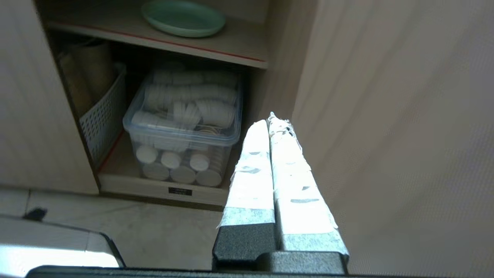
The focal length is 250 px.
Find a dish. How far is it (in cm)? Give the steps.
Position in the image: (184, 17)
Edge pixels: (141, 11), (224, 25)
Size in the image = sqrt((224 - 141)**2 + (25 - 11)**2) = 84 px
True size ~ 19.5 cm
Distance from the camera = focal length * true size / size in the image = 250 * 19.5 / 84 = 58.0 cm
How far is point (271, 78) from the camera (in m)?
0.51
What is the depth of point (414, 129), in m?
0.16
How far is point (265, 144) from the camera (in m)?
0.11
